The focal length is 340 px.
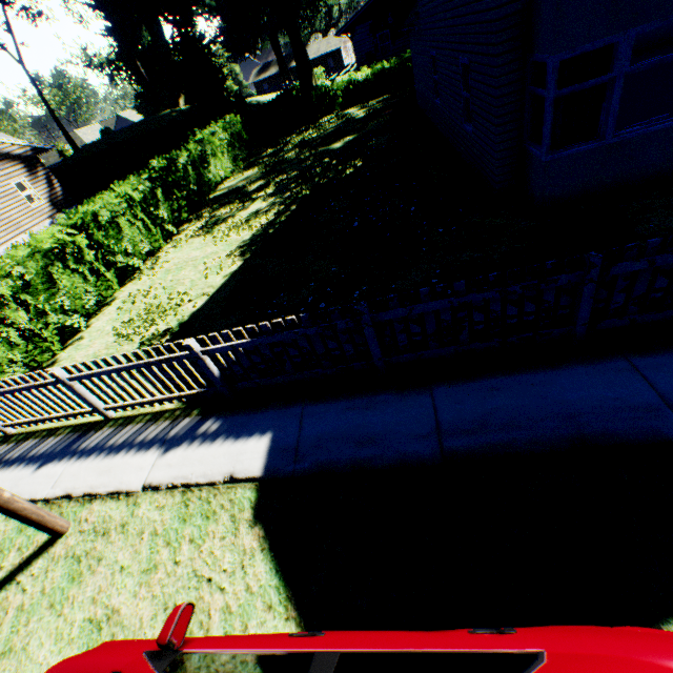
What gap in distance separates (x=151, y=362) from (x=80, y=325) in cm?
675

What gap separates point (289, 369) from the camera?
198 inches

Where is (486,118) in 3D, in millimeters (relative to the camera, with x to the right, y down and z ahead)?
(3329, -4848, 7477)

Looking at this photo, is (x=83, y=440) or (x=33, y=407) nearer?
(x=83, y=440)

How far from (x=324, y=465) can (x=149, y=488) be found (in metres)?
2.49

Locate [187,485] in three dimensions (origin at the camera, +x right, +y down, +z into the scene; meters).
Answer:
(-1.94, 1.94, 4.39)

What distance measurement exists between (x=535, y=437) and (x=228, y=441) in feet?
12.6

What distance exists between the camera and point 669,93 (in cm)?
944

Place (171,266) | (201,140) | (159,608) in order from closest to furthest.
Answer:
(159,608) → (171,266) → (201,140)

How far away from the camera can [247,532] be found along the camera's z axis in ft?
12.1

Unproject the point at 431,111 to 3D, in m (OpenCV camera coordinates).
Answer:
(4.20, -9.90, 14.84)

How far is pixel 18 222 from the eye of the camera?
20141mm

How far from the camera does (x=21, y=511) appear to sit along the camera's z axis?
13.1 ft

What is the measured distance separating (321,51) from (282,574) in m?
86.3

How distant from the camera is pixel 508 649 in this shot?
5.56 ft

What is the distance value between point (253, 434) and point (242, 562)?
5.11ft

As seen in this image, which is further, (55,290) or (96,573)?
(55,290)

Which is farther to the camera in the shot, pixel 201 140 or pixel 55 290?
pixel 201 140

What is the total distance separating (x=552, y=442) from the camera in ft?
11.3

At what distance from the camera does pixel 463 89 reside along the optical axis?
900 cm

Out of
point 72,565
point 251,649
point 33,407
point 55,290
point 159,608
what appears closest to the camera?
point 251,649

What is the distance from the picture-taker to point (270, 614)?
120 inches

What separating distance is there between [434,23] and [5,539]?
16.2 m
